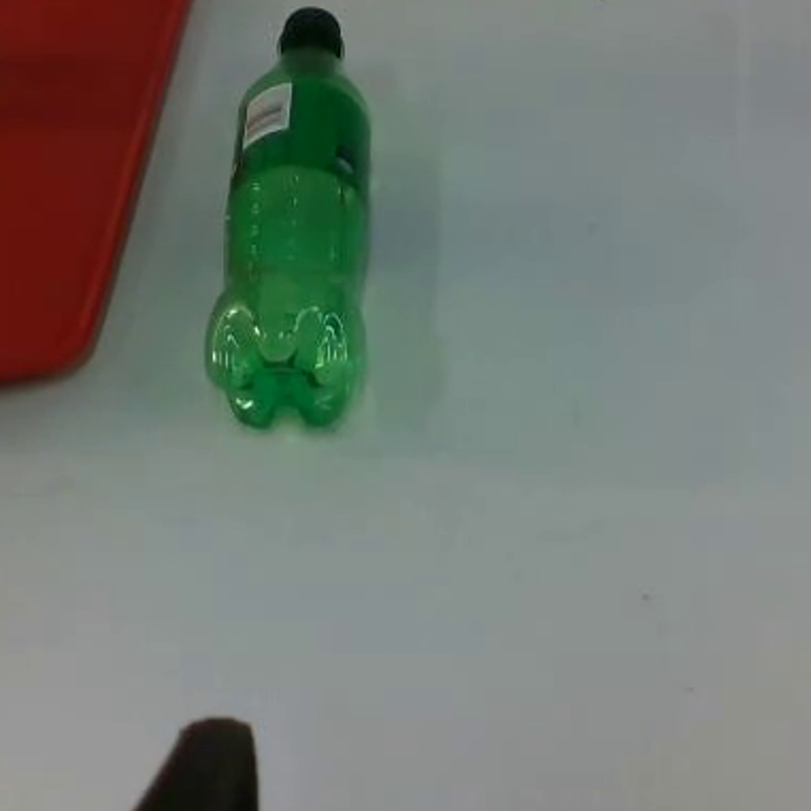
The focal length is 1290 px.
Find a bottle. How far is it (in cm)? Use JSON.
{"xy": [284, 341], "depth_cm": 48.0}
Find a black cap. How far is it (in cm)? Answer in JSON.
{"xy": [311, 30], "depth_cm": 61.4}
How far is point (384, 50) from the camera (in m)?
0.676
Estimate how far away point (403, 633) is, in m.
0.448
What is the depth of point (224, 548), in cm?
47.6
